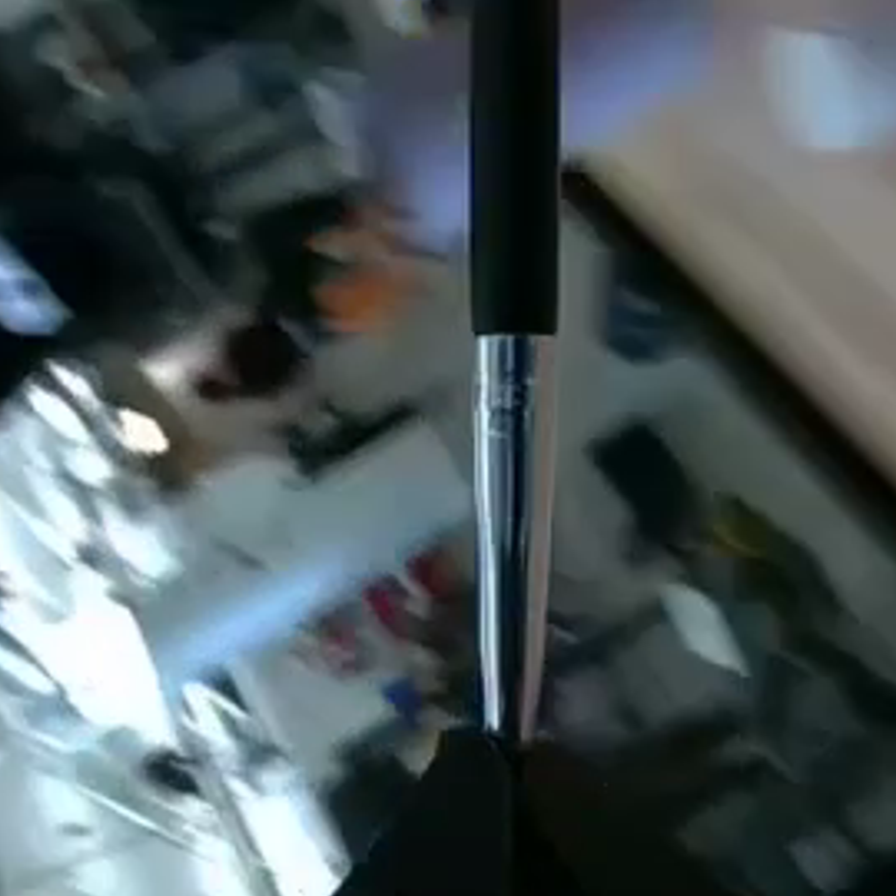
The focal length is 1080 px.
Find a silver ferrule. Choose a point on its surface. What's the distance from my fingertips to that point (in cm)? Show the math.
Where the fingertips would meet: at (504, 782), depth ≈ 11.0 cm
Silver ferrule: at (516, 386), depth ≈ 9.9 cm
Ahead = object depth - fingertip depth = 9.9 - 11.0 = -1.1 cm
Right of the fingertips ≈ 0.0 cm
Down from the fingertips ≈ -3.8 cm
Distance = √(ahead² + right² + down²) = √((-1.1)² + 0.0² + (-3.8)²) = 4.0 cm
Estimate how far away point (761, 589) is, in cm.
320.1
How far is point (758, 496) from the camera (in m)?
2.86
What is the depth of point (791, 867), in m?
2.81
